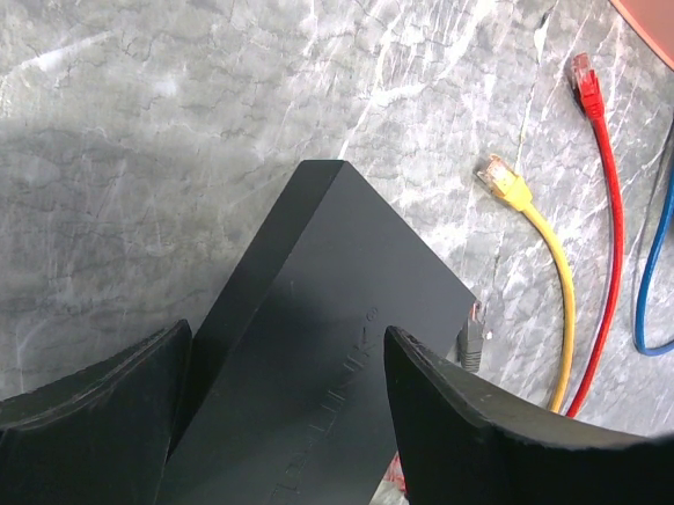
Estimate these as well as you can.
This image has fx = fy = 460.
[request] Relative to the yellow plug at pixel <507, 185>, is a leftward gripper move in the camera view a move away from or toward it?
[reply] away from
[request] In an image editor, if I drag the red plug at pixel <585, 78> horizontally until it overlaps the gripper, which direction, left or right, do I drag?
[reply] left
